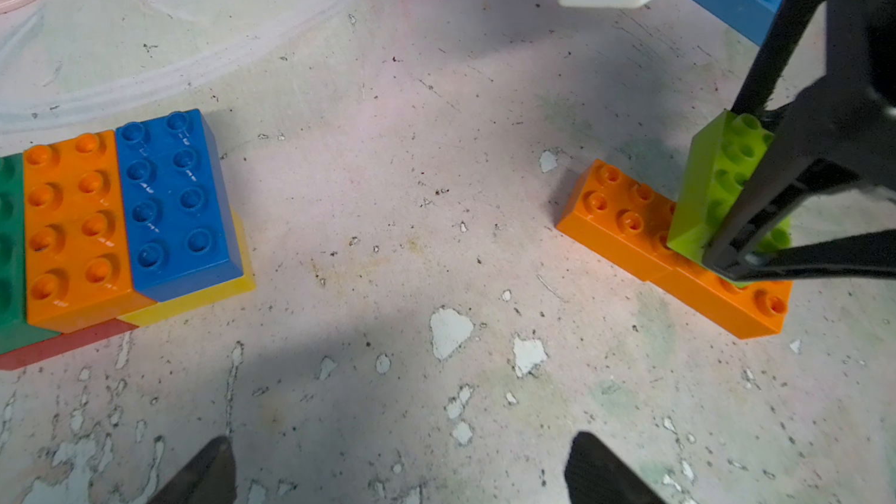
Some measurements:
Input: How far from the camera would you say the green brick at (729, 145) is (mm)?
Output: 152 mm
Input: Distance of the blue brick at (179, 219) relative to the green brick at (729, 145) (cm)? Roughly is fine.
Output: 21 cm
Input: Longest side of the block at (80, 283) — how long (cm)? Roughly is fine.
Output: 6 cm
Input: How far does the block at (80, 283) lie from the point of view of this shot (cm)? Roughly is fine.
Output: 13 cm
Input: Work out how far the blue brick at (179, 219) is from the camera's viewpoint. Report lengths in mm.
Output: 143 mm
